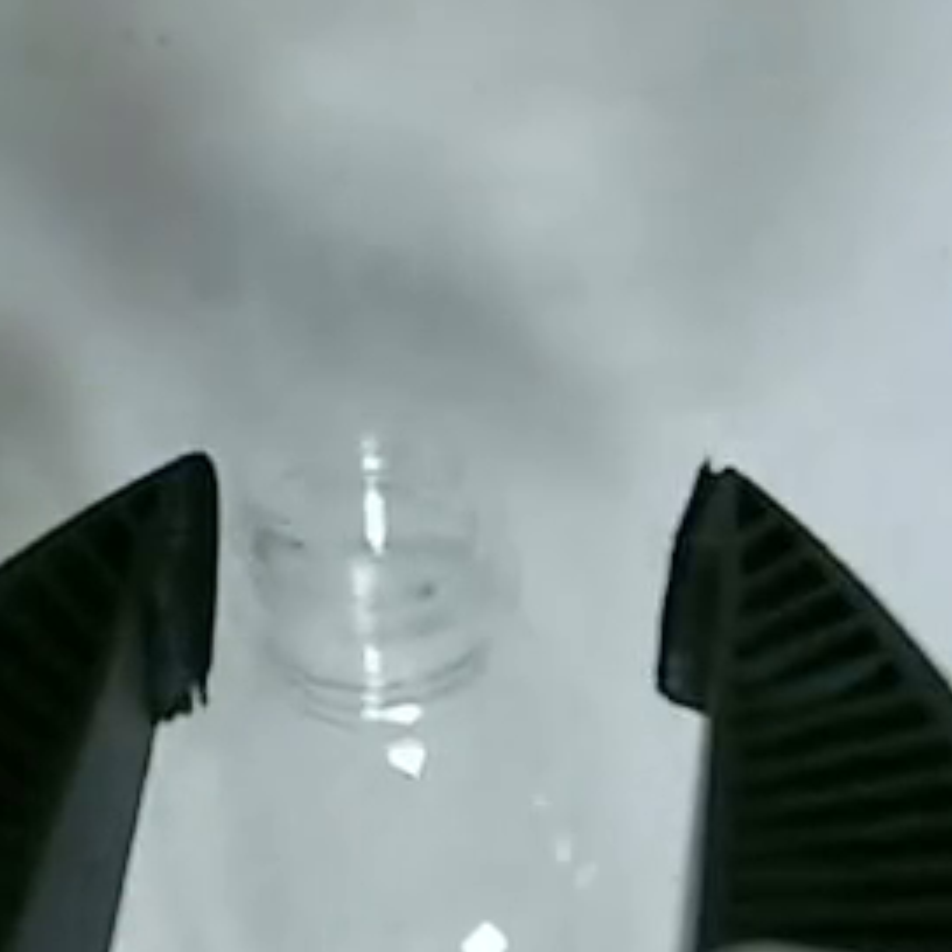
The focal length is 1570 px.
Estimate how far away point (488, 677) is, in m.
0.17
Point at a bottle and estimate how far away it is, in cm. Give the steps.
Pixel: (393, 950)
Edges: (218, 815), (561, 815)
Apparent size = 561 - 218 = 343 px
Real size ≈ 3.8 cm
Depth = focal length × real size / apparent size = 1570 × 3.8 / 343 = 17.4 cm
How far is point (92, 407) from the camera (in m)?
0.15
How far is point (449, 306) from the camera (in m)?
0.15
